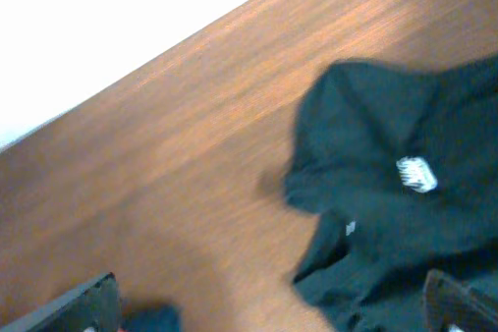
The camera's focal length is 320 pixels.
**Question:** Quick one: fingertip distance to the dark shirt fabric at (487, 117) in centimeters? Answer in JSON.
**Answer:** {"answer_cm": 31.5}

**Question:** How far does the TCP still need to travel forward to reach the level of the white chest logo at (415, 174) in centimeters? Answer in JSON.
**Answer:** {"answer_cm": 21.2}

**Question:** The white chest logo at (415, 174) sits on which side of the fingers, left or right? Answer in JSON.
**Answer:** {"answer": "right"}

